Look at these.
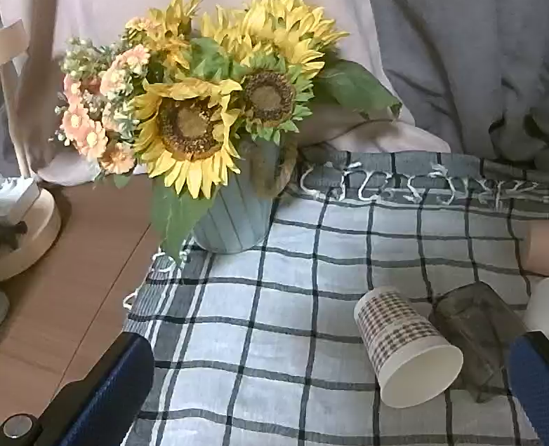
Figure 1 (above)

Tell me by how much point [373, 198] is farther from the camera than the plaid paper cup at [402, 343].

9.4 in

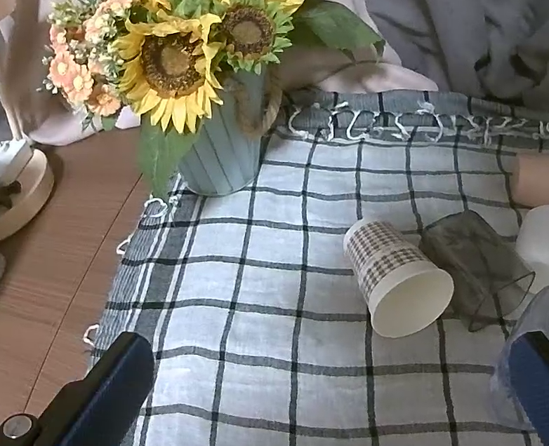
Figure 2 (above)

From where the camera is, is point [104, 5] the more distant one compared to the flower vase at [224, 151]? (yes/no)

No

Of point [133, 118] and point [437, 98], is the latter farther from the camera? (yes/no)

No

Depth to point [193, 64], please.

11.9 in

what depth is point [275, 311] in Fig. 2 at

14.7 in

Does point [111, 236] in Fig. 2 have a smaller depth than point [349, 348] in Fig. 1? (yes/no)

No

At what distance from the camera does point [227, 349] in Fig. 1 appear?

15.3 in

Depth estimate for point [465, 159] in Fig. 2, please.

19.4 in

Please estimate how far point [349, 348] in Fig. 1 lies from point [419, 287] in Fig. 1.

4.2 in

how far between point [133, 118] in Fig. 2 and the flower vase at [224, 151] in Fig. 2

10.4 in

